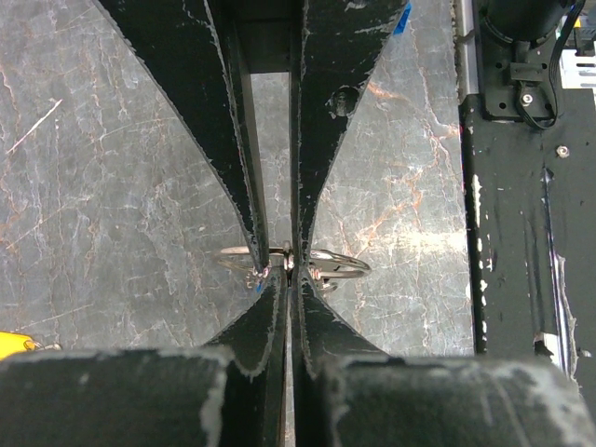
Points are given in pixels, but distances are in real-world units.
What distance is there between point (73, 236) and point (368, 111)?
11.08 inches

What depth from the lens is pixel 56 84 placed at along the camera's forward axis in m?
0.376

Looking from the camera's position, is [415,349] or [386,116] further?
[386,116]

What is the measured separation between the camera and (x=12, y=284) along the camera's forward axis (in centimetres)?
33.6

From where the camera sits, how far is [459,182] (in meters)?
0.348

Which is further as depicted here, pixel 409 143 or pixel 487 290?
pixel 409 143

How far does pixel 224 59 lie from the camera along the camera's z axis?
0.093 metres

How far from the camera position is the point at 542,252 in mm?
332

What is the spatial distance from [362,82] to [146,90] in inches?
12.94

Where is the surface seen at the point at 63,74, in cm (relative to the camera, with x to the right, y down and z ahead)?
(-22.2, -14.1, 37.8)

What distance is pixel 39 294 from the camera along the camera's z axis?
1.095 feet

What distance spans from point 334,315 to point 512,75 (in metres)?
0.344

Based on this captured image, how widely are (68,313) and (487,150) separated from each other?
0.383 meters

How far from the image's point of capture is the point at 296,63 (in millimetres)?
98

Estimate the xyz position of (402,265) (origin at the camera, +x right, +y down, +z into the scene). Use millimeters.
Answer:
(87, 35, 334)

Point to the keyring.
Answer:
(339,273)

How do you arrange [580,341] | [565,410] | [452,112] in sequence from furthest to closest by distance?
1. [452,112]
2. [580,341]
3. [565,410]

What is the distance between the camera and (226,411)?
0.035 m
